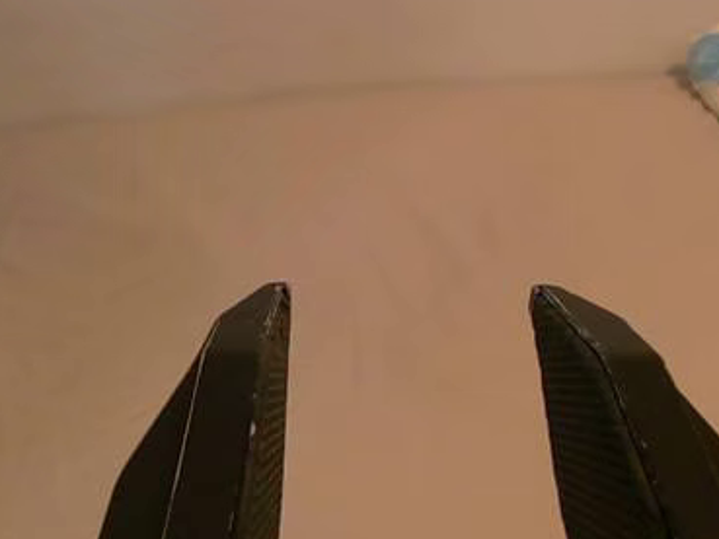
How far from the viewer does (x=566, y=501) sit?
3.83 inches

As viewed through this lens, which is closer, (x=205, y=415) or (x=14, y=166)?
(x=205, y=415)

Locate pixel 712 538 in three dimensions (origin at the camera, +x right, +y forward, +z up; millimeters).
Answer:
(30, 70, -23)

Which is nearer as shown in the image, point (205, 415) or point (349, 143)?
point (205, 415)

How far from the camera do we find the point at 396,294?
0.704m

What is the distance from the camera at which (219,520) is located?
0.234 ft

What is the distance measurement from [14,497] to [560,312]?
55.8 cm

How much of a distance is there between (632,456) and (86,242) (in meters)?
0.791

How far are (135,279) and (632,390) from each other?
709 mm

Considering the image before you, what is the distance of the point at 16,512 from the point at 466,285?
39.9 centimetres

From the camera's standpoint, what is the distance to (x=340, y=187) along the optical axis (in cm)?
83.7

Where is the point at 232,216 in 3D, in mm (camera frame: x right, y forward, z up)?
(-130, 812, 55)

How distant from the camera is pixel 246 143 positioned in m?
0.921

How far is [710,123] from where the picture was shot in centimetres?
93.3

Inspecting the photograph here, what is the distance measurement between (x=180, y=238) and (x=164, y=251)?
0.025 meters

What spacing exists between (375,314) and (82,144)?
1.595 feet

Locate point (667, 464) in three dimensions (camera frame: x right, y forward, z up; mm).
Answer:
(29, 76, -18)

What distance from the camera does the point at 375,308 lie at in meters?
0.691

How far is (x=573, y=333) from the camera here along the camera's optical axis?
9.4 centimetres

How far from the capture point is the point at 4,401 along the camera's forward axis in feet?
2.102
